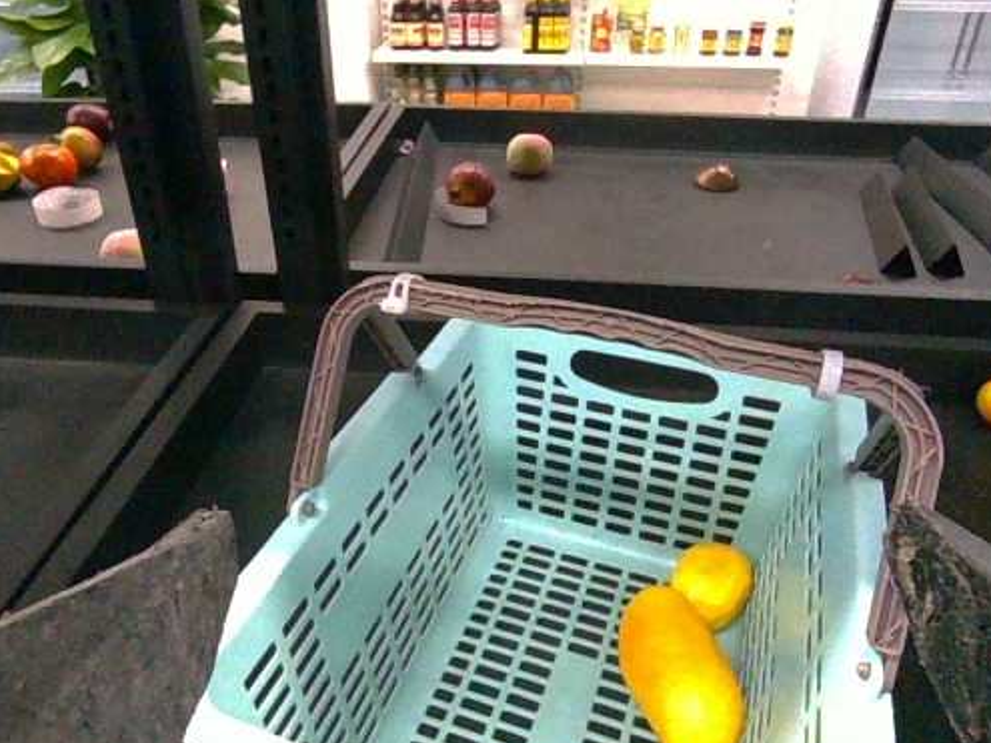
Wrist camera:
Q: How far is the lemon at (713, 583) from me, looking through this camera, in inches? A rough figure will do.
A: 22 inches
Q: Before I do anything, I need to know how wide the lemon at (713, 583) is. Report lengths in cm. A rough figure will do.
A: 6 centimeters
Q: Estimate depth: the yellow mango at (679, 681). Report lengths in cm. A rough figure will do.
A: 49 centimeters
